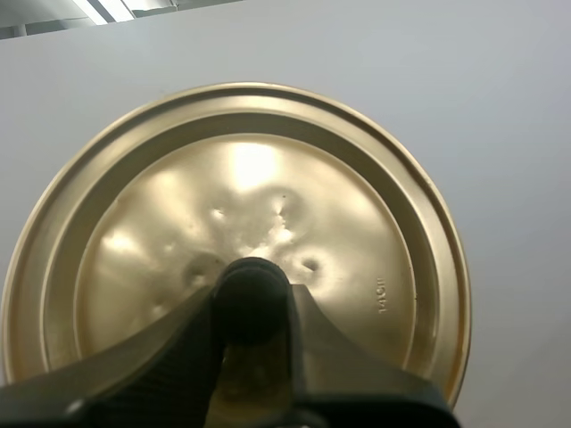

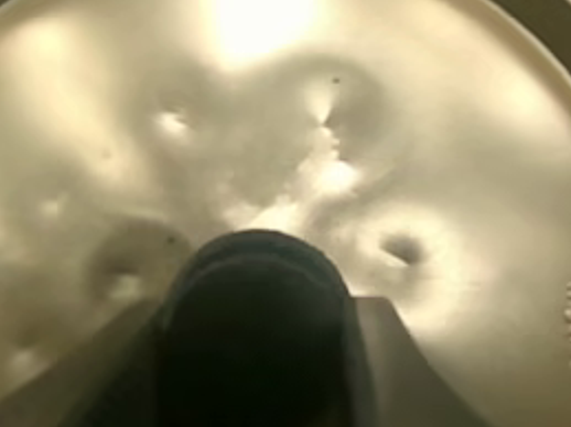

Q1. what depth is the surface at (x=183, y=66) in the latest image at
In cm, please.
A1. 15.3 cm

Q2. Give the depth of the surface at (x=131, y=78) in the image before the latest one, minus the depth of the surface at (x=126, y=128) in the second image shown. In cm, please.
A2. 26.7 cm

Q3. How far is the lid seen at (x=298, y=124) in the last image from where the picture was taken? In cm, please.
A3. 15.1 cm

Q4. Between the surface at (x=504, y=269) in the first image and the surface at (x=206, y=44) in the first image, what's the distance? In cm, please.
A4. 45.5 cm

